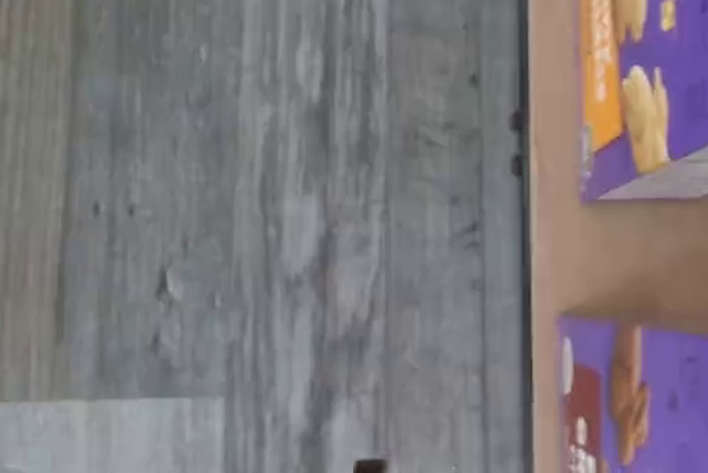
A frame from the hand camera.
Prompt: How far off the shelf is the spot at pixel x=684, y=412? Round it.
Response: 17 centimeters.

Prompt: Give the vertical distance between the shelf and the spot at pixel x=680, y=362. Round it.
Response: 16 centimeters.

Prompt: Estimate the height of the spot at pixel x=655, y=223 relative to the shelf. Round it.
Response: 0 centimeters.

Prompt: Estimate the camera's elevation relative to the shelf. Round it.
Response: 37 centimeters.

